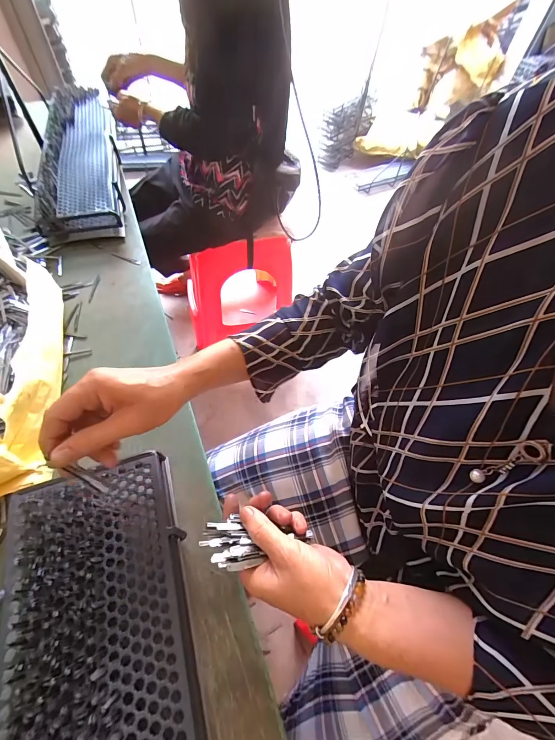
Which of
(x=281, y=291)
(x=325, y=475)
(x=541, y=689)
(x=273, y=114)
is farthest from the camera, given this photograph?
(x=281, y=291)

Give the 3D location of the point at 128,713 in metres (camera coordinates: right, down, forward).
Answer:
(-0.115, 0.264, 0.240)

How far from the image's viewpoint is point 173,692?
24.8 cm

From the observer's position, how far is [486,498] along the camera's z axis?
224mm

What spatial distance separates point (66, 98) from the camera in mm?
848

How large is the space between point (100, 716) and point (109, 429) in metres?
0.214

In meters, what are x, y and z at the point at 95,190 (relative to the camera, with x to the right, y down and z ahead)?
(-0.389, -0.383, 0.667)

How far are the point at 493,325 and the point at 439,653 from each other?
243mm

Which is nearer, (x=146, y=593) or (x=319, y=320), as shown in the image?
(x=146, y=593)

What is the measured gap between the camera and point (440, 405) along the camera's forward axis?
0.260 m

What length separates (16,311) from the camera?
20.21 inches

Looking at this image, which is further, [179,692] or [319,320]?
[319,320]

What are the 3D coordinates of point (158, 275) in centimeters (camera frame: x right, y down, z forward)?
(-53.3, -42.7, 140.1)

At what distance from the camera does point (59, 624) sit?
264 millimetres

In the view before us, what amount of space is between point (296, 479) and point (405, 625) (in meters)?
0.218

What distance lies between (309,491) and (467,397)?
0.266 metres

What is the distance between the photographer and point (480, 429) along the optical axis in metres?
0.225

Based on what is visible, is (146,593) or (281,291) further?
(281,291)

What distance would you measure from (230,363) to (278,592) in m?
0.204

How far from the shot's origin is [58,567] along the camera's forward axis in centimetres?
28.5

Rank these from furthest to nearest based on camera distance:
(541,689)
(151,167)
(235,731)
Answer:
1. (151,167)
2. (235,731)
3. (541,689)

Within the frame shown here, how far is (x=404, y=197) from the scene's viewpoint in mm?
239

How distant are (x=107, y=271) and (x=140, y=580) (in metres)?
0.537
